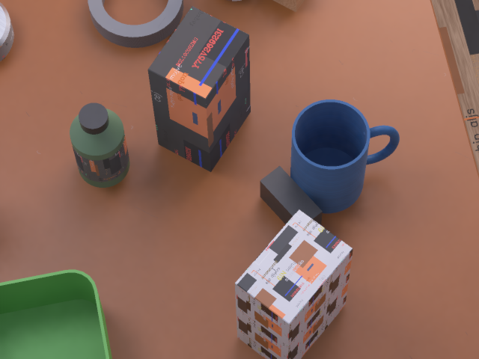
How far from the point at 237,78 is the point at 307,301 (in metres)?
0.269

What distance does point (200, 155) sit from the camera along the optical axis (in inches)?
64.02

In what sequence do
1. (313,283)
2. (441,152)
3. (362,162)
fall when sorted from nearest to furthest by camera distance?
(313,283)
(362,162)
(441,152)

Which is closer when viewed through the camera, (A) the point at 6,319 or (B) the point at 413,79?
(A) the point at 6,319

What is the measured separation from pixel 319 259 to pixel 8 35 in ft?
1.575

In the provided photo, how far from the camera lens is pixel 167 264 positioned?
5.276 feet

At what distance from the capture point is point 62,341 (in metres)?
1.571

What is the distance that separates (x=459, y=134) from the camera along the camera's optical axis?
166.7 centimetres

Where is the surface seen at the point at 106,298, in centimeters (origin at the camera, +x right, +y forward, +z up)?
(-13.9, 159.3, -12.5)

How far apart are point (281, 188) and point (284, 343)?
19.5 cm

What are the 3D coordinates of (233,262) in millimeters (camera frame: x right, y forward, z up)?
(-7, 1608, -88)

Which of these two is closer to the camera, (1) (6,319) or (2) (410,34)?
(1) (6,319)

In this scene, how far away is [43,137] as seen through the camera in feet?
5.490

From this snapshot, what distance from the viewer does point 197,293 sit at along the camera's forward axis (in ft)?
5.229

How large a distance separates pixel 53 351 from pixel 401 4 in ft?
1.830

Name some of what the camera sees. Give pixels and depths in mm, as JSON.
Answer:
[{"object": "block", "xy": [287, 197], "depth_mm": 1594}, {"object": "bottle", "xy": [99, 146], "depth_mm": 1569}]

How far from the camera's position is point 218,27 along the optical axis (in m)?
1.532

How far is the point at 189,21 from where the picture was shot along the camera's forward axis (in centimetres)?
153.5
